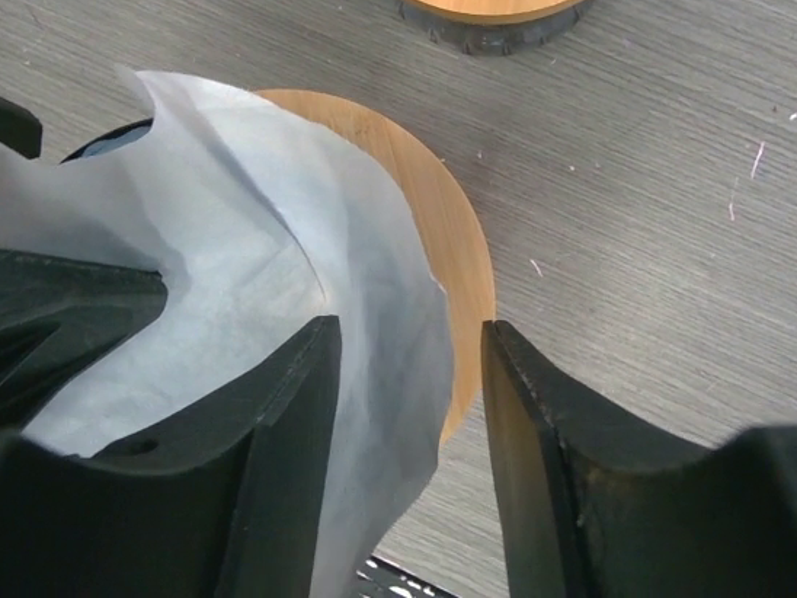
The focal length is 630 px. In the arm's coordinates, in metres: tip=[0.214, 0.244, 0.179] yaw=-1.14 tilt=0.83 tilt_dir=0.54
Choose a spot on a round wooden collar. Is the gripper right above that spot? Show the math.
Round wooden collar: pixel (451, 233)
Spot straight below the gripper: (407, 332)
Error right in the image ≈ 0.009 m
Error up in the image ≈ 0.024 m
Image right, in the arm's axes = (cos(yaw), sin(yaw)) = (cos(-1.14), sin(-1.14)) = (0.418, -0.909)
Image up, in the arm's axes = (-sin(yaw), cos(yaw)) = (0.909, 0.418)
Move = error right × image right + error up × image up = 0.009 × (0.418, -0.909) + 0.024 × (0.909, 0.418) = (0.026, 0.002) m
Goal = tip + move = (0.214, 0.244) + (0.026, 0.002) = (0.240, 0.246) m
Length of the move = √(0.026² + 0.002²) = 0.026 m
Lined up (within 0.02 m)? 0.026 ≥ 0.02, so no
